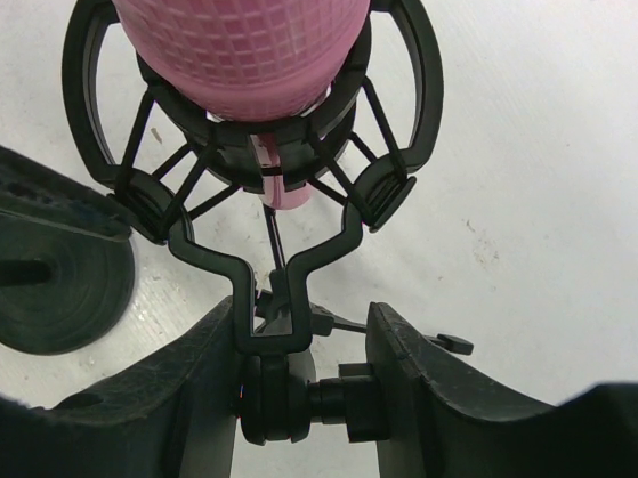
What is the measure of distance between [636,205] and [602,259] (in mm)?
47

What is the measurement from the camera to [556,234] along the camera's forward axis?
0.36 meters

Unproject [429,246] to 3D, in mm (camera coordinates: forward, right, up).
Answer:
(355, 79, -6)

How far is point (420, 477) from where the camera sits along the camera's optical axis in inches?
3.26

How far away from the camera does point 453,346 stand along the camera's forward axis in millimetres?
352

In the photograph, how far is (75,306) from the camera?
1.090 ft

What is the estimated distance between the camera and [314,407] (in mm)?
116

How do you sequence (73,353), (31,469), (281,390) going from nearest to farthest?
(31,469) → (281,390) → (73,353)

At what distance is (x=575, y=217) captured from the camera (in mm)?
358

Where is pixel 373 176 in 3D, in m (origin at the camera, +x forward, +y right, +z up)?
(0.124, 0.014, 0.015)

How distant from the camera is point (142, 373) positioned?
0.291 feet

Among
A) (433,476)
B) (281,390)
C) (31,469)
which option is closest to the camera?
(31,469)

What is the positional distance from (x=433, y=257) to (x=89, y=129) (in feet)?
0.90

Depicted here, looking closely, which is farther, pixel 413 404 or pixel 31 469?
pixel 413 404

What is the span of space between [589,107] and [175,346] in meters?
0.36

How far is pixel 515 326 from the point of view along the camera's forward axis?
0.36 m

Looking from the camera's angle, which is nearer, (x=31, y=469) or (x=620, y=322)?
(x=31, y=469)

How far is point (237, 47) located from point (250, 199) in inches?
10.98

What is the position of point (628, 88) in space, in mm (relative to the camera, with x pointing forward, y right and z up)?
(361, 225, 110)

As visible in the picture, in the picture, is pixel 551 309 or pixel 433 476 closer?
pixel 433 476

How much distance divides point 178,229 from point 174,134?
0.818ft

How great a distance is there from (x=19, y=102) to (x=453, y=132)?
0.31 m

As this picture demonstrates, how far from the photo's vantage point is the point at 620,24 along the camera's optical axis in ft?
1.19
